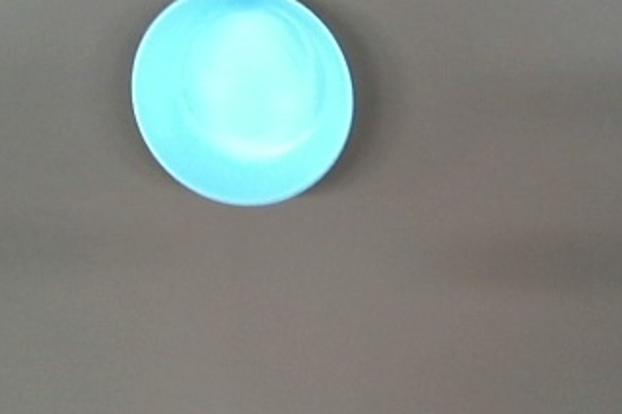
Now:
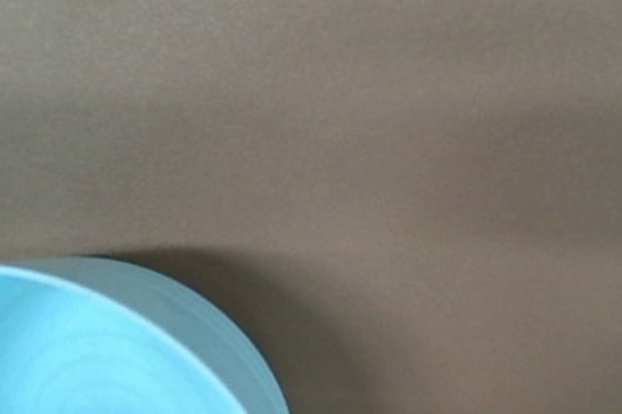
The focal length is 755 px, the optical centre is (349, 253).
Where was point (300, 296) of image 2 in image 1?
[326, 16]
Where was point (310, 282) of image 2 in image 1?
[331, 10]
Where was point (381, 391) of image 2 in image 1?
[359, 57]
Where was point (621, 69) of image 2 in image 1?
out of view
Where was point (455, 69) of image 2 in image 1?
out of view
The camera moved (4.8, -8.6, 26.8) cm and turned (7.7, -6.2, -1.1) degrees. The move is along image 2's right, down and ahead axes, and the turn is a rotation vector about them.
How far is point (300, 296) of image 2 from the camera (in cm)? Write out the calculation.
Match in image 1: (326, 16)
Lens distortion: small
Without the rotation = (326, 16) rotated by (-7.7, 6.2, 1.1) degrees = (411, 124)
Parallax in y = 124 − 296 = -172 px
Pixels from centre = 124 − 253 = -129 px
Depth = (focal length × move down − pixels from centre × move ahead) ÷ parallax = (755 × (-8.6) − (-129) × 26.8) ÷ (-172) = (-6493 − (-3457.2)) ÷ (-172) = -3035.8 ÷ (-172) = 17.7 cm
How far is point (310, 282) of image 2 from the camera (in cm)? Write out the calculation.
Match in image 1: (331, 10)
Lens distortion: small
Without the rotation = (331, 10) rotated by (-7.7, 6.2, 1.1) degrees = (416, 118)
Parallax in y = 118 − 282 = -164 px
Pixels from centre = 118 − 253 = -135 px
Depth = (focal length × move down − pixels from centre × move ahead) ÷ parallax = (755 × (-8.6) − (-135) × 26.8) ÷ (-164) = (-6493 − (-3618)) ÷ (-164) = -2875 ÷ (-164) = 17.5 cm
